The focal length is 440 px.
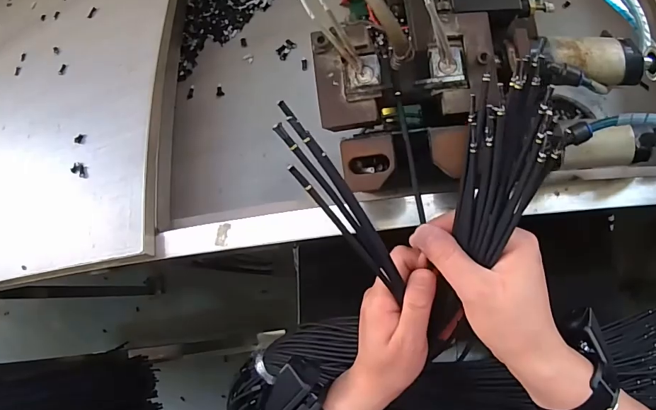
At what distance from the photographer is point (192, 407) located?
110.2 centimetres

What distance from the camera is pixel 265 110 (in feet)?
1.599

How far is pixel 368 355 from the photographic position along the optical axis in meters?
0.303

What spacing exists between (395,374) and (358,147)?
16.4cm

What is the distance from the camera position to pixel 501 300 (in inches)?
9.59

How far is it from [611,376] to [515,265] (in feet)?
0.380

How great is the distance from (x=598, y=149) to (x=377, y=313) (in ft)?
0.653

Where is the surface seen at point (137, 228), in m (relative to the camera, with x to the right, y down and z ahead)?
(-0.174, 0.016, 0.367)

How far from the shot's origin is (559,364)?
0.240 metres

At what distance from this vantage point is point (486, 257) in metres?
0.256

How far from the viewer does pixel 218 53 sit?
20.64 inches

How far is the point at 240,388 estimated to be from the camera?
55.5 cm

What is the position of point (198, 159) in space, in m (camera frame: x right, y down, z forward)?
(-0.150, -0.055, 0.487)

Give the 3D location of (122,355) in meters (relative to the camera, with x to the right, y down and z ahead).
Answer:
(-0.443, 0.294, 0.800)

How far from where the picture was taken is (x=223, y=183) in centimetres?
47.2
